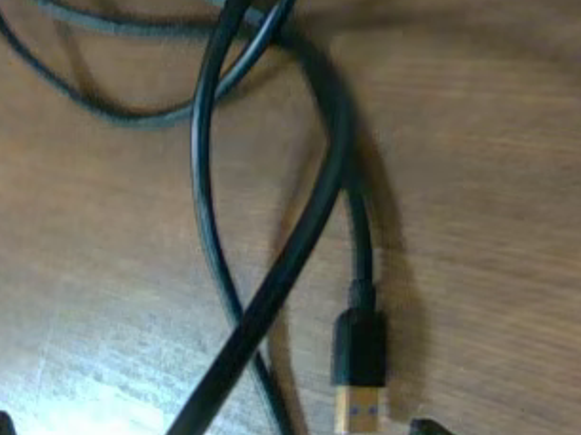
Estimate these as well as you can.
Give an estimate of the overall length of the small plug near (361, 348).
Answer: about 34 millimeters
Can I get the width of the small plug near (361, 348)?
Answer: about 14 millimeters
